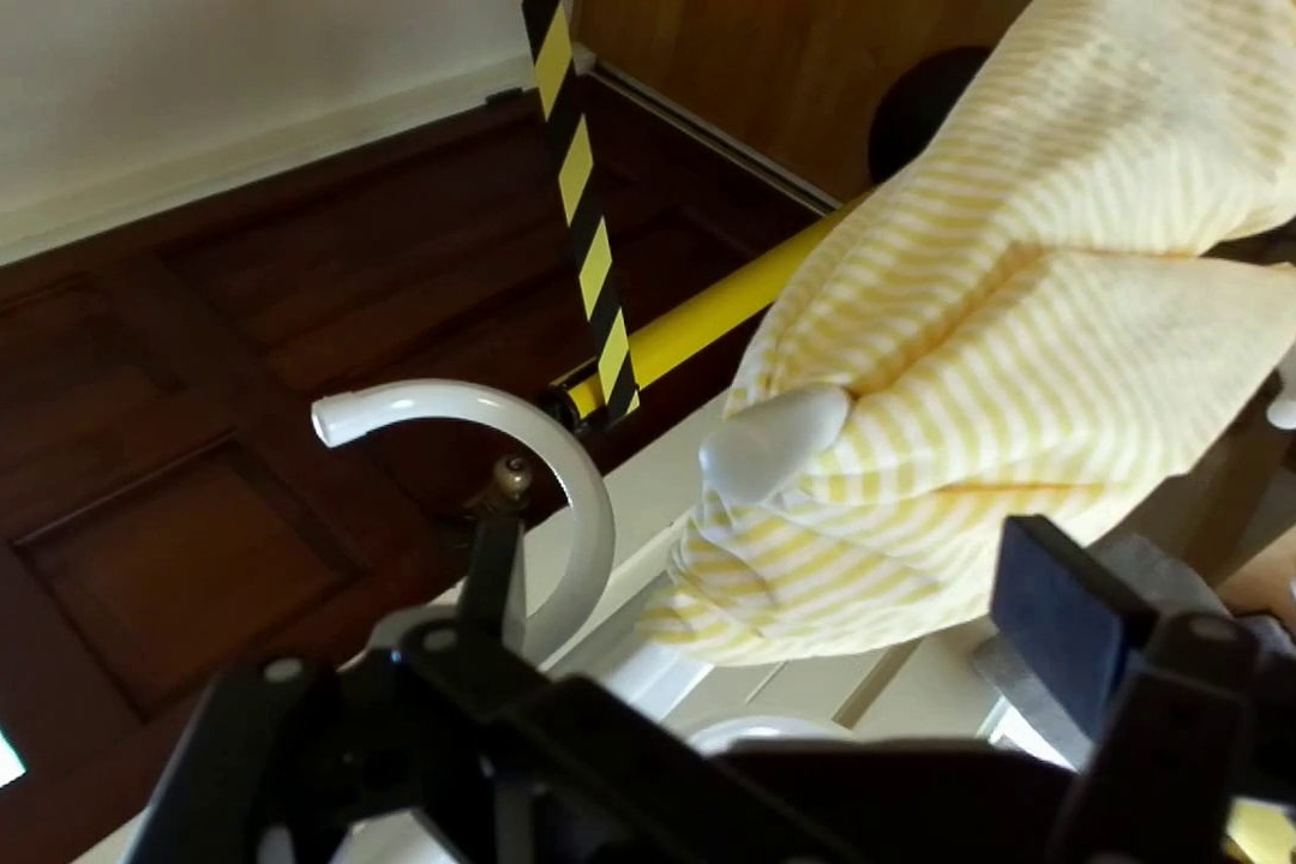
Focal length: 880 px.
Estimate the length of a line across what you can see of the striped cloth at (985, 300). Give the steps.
Actual size ~ 11.2 cm
Edge pixels: (869, 194), (1175, 475)
Size in the image = sqrt((1175 - 869)**2 + (475 - 194)**2) = 415 px
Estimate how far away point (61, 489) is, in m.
1.070
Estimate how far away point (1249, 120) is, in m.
0.297
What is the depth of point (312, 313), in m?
1.344
